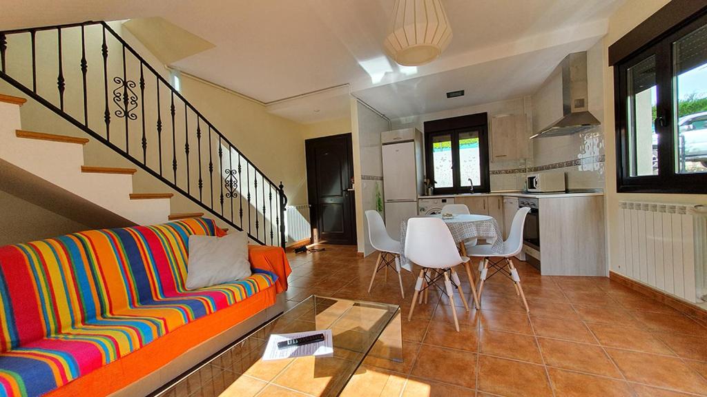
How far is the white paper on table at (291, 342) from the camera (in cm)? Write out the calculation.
Edges: (264, 349), (333, 343)
Real size across the line of sight ≈ 33.2 cm
Apparent size = sqrt((333 - 264)^2 + (349 - 343)^2) = 69 px
Focal length ≈ 260 px
Depth = focal length * real size / apparent size = 260 * 33.2 / 69 = 125.1 cm
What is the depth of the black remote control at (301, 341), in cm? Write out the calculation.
Edges: (277, 345), (324, 336)
Real size across the line of sight ≈ 24.0 cm
Apparent size = sqrt((324 - 277)^2 + (345 - 336)^2) = 48 px
Depth = focal length * real size / apparent size = 260 * 24.0 / 48 = 130.0 cm
